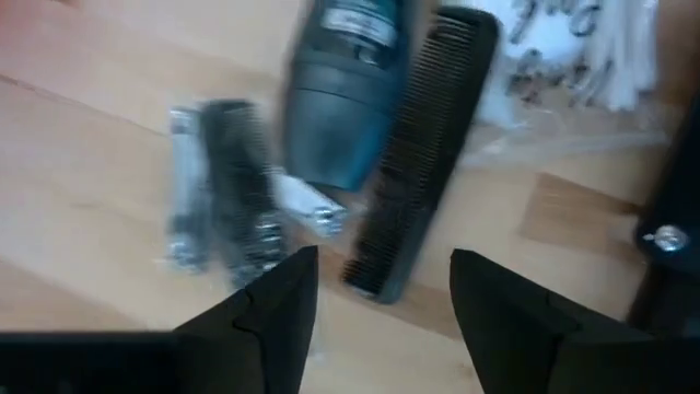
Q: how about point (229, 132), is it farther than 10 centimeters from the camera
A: yes
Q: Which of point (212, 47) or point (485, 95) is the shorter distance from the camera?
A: point (485, 95)
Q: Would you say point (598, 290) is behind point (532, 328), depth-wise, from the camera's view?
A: yes
